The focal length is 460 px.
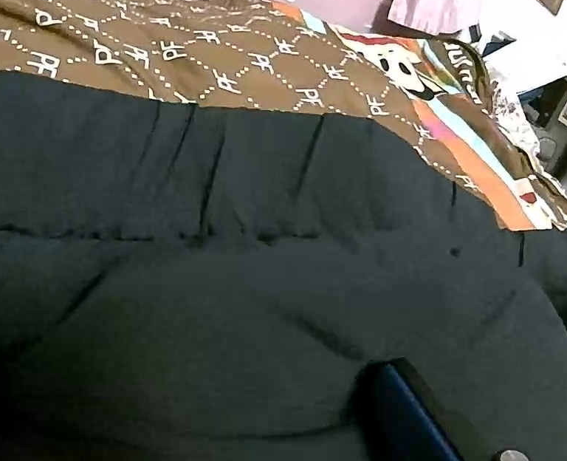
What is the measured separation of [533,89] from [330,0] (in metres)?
0.718

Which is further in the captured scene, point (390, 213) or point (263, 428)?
point (390, 213)

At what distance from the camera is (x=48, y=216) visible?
0.109 metres

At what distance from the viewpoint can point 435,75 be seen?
3.907ft

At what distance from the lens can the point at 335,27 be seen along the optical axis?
1.104 m

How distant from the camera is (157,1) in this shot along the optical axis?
71.8 centimetres

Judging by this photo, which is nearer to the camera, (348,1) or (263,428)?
(263,428)

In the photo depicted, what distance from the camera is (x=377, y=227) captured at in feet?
0.482

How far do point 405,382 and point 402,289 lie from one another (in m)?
0.036

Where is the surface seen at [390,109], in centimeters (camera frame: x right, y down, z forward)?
(14.4, -15.3, 56.5)

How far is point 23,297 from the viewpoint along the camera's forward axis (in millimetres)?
96

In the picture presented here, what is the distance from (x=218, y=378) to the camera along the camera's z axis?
0.099m

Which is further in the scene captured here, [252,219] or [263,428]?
[252,219]

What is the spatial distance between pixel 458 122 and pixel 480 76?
355mm

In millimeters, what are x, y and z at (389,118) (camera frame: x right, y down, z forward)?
(137, -138, 550)

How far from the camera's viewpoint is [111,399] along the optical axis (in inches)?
3.53

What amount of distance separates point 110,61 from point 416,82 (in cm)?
88.8
